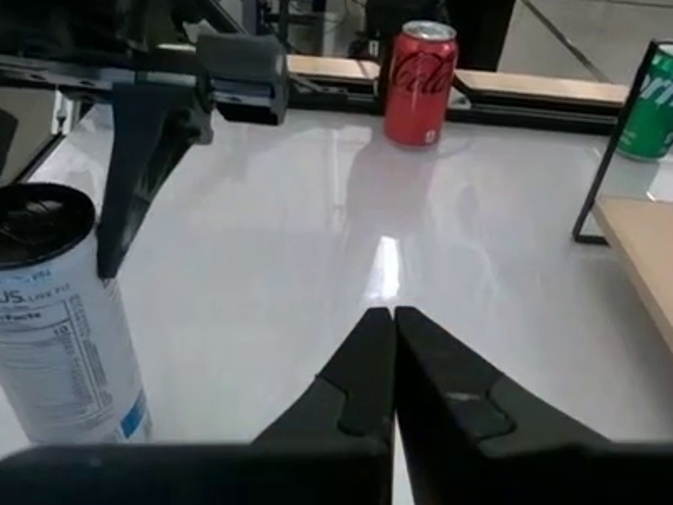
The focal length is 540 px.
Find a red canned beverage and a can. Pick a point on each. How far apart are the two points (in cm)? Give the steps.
Red canned beverage: at (427, 49), depth ≈ 54.6 cm
Can: at (17, 241), depth ≈ 19.9 cm
Gap across the image ≈ 28.6 cm
Depth gap = 54.6 − 19.9 = 34.7 cm
Straight-line distance = √(gap across the image² + depth gap²) = √(28.6² + 34.7²) = 45.0 cm
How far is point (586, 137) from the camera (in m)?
0.677
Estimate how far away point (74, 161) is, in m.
0.535
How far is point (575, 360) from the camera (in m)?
0.384
